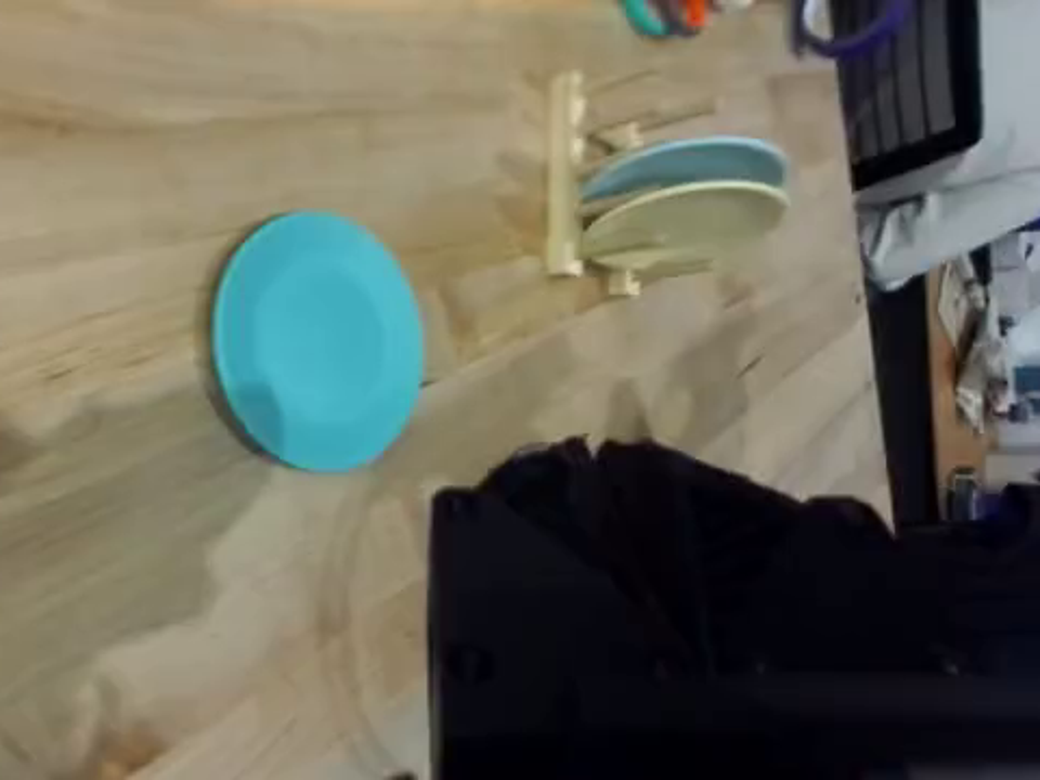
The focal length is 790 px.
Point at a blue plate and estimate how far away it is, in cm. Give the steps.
Position in the image: (315, 317)
Opposite edges: (317, 213), (317, 469)
Size in pixels = 469 - 213 = 256 px
Real size ≈ 11.3 cm
Distance = focal length * real size / size in pixels = 790 * 11.3 / 256 = 34.9 cm
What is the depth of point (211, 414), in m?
0.316
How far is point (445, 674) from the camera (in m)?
0.127
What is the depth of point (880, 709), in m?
0.106
